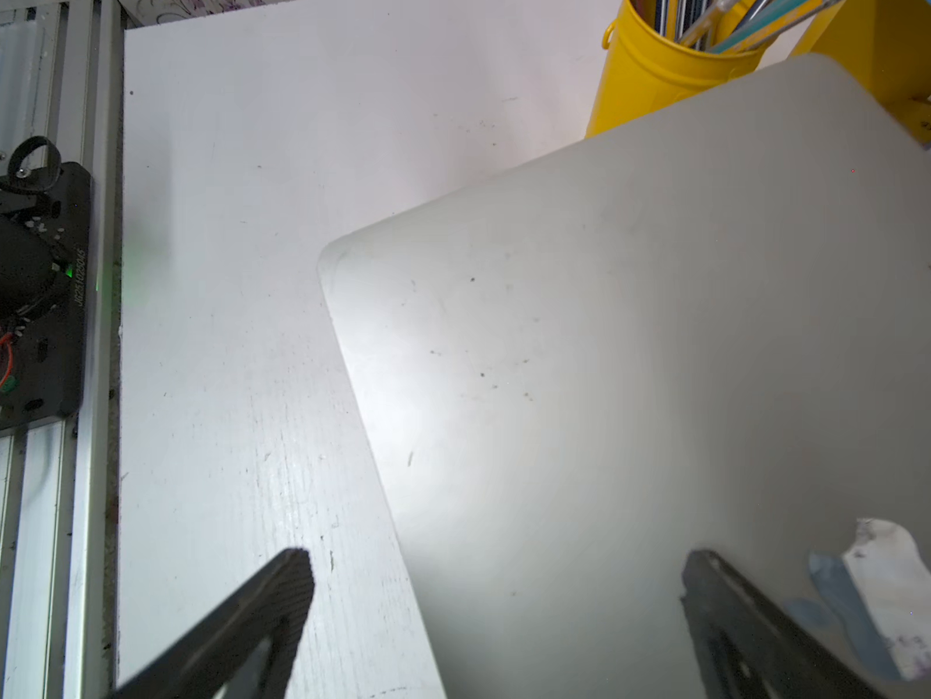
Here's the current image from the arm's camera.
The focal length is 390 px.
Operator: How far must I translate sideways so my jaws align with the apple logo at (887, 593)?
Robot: right: 95 mm
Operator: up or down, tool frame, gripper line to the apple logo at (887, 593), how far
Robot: down: 3 mm
